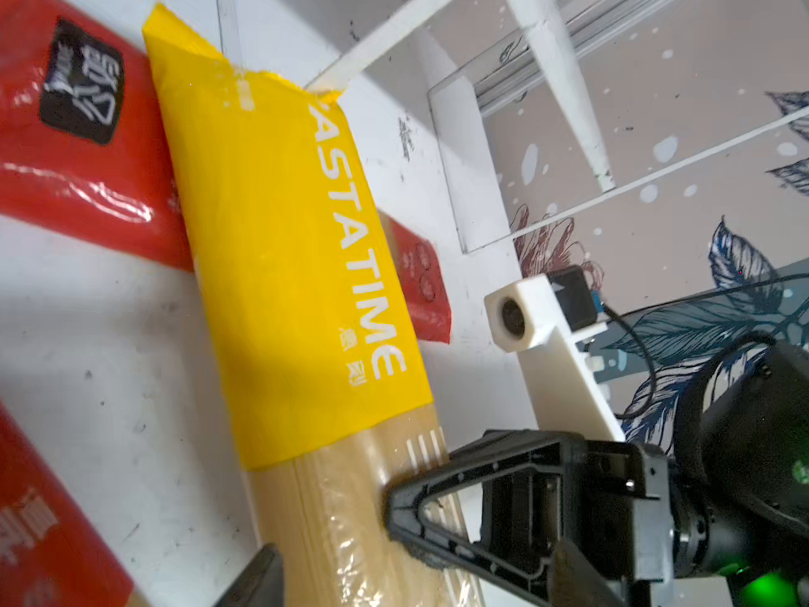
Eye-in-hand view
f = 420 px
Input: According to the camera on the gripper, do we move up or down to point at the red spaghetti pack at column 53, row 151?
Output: Go up.
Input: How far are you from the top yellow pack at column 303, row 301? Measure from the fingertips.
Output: About 3.8 inches.
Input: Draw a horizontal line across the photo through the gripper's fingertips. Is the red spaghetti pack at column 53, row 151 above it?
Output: Yes.
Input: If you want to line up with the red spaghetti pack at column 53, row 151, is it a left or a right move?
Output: Going by the photo, left.
